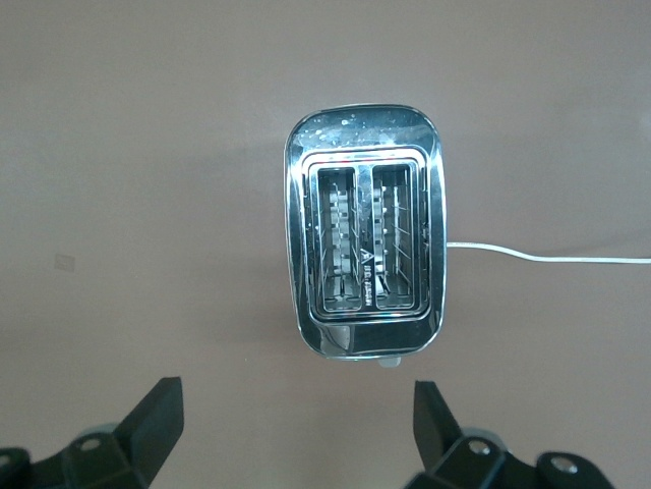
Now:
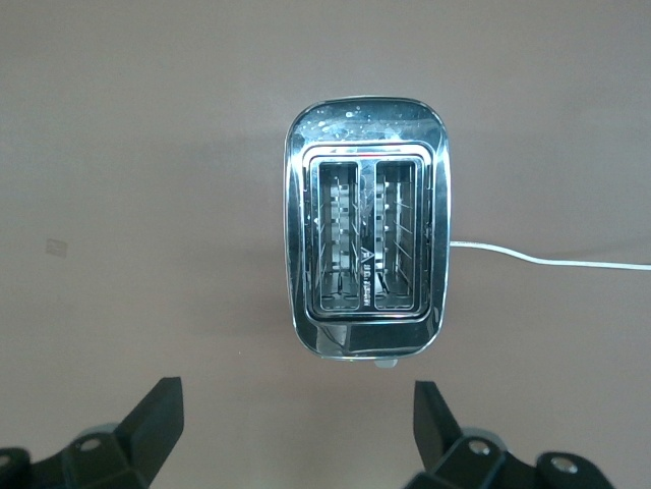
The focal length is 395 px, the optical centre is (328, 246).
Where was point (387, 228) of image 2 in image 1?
[385, 231]
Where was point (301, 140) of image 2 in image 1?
[300, 148]
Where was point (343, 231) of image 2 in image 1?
[343, 236]
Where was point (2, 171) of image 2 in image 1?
[11, 190]
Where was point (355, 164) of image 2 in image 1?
[352, 169]
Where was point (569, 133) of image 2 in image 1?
[559, 133]
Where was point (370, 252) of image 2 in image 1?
[370, 253]
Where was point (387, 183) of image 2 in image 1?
[383, 188]
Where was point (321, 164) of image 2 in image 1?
[320, 171]
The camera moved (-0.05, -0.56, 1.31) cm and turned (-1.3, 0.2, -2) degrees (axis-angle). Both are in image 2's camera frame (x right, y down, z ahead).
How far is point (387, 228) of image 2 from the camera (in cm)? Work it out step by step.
Same point in image 1: (385, 231)
Lens distortion: small
Corrected for the turn = (385, 231) rotated by (1.3, -0.2, 2) degrees = (384, 224)
Shift in y = 224 - 228 = -4 px, too small to triangulate
Depth by eye ~ 45.5 cm
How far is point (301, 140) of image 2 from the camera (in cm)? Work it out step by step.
Same point in image 1: (300, 148)
Lens distortion: small
Corrected for the turn = (300, 148) rotated by (1.3, -0.2, 2) degrees = (302, 137)
Shift in y = 137 - 140 = -3 px, too small to triangulate
Depth by eye ~ 35.6 cm
